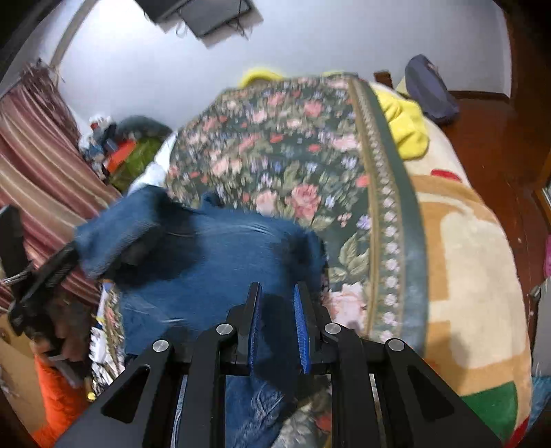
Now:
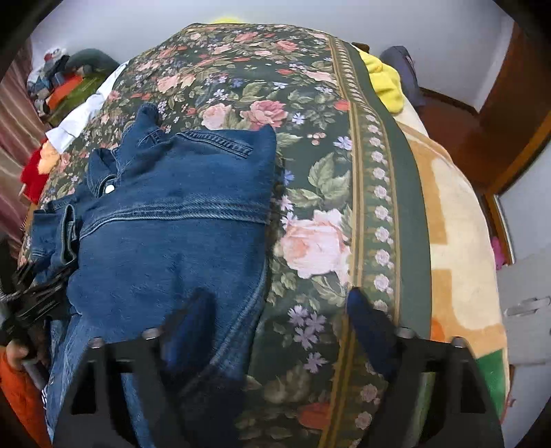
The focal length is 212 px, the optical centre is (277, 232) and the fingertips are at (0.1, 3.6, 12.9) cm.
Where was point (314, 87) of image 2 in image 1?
[340, 161]
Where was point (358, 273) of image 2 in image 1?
[369, 330]
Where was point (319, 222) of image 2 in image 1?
[346, 293]
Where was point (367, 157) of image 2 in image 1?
[382, 233]
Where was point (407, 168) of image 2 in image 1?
[415, 239]
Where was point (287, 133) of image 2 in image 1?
[322, 217]
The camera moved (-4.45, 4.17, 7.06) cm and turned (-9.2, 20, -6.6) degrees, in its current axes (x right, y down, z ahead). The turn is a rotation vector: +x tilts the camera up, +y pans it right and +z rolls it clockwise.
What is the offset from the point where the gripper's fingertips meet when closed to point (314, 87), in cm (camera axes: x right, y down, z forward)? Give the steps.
Same point in image 1: (340, 161)
Lens distortion: too large to triangulate
Estimated depth ≈ 23.2 cm
Right of the camera ≈ 5.0 cm
Down from the camera ≈ -19.4 cm
Offset = (right, down, depth) - fingertips = (5.0, -19.4, 23.2) - (0.1, 3.6, 12.9) = (4.9, -23.0, 10.3) cm
Would the fingertips close on that exact spot? no
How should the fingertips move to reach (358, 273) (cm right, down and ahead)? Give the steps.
Same point in image 1: (369, 330)
Lens distortion: too large to triangulate
Estimated depth ≈ 14.0 cm
Right of the camera ≈ 5.7 cm
Down from the camera ≈ 2.9 cm
Offset = (right, down, depth) - fingertips = (5.7, 2.9, 14.0) - (0.1, 3.6, 12.9) = (5.6, -0.7, 1.1) cm
Would the fingertips close on that exact spot? no
